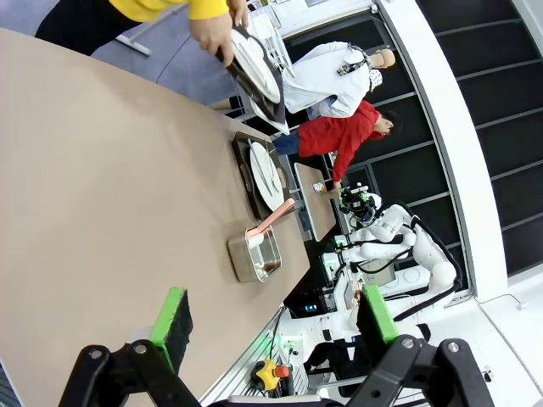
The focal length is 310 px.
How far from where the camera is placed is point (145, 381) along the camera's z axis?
0.08 metres

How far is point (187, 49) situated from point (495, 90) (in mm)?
3952

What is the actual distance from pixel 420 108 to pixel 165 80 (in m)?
3.33

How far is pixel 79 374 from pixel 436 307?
1154mm

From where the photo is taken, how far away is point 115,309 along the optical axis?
1.151 feet

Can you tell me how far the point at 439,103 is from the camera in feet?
11.57

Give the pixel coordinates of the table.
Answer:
(101, 194)

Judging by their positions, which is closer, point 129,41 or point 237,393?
point 237,393

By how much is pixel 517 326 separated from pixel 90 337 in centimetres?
406.2

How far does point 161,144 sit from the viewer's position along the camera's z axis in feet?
1.82

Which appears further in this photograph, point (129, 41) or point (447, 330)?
point (447, 330)

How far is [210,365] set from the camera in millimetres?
489

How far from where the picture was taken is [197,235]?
58.3cm

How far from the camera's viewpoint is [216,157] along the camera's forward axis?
0.76m

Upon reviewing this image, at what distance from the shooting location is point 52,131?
32.0cm

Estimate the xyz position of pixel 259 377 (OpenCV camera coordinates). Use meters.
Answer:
(-0.035, 0.523, 0.852)

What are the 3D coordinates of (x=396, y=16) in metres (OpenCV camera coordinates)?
(1.757, -2.673, 3.463)

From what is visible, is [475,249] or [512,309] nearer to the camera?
[512,309]
